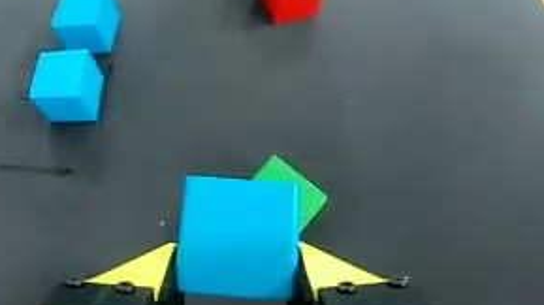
Q1. Before I do anything, I need to know how wide the gripped blue cube at (240, 223) is. (Unit: millimetres) Format: JSON
A1. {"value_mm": 30}

Q2. Camera distance of the gripped blue cube at (240, 223), in millimetres? Format: JSON
A2. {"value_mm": 97}

